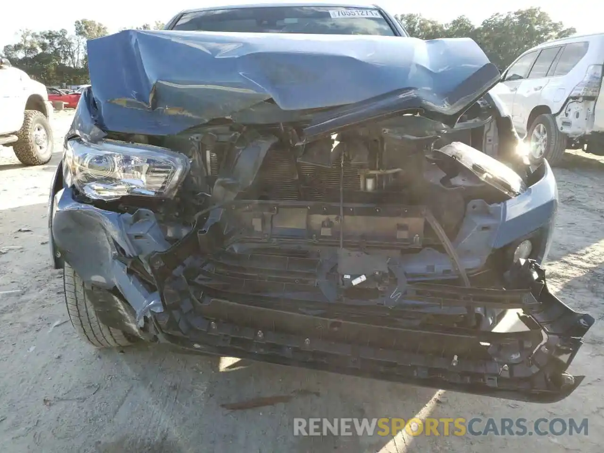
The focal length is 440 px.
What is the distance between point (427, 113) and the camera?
1569mm

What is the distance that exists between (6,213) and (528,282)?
5.23m

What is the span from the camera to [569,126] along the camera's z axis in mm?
6039

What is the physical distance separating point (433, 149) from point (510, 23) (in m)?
33.1

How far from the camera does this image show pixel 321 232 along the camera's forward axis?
1.76 m

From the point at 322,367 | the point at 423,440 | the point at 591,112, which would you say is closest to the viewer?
the point at 322,367

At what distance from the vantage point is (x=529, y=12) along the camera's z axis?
29062 mm

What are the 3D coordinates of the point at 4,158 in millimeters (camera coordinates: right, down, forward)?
(-5516, -1264, 8133)

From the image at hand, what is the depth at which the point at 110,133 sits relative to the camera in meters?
1.79

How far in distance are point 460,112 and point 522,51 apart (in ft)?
102

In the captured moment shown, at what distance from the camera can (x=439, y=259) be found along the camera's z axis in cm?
171

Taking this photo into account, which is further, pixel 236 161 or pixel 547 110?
pixel 547 110

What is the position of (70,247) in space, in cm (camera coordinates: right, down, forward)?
(-94, 9, 177)

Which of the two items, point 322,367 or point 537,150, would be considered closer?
point 322,367

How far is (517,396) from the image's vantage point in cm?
147

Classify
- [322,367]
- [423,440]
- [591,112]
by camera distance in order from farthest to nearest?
[591,112] → [423,440] → [322,367]

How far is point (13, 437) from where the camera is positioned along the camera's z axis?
1.84 meters

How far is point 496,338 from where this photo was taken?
1506mm

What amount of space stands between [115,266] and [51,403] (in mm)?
870

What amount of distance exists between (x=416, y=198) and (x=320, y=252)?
18.8 inches

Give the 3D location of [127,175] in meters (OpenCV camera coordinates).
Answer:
(-0.69, -0.20, 1.73)

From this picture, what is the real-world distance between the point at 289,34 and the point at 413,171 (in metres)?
0.89
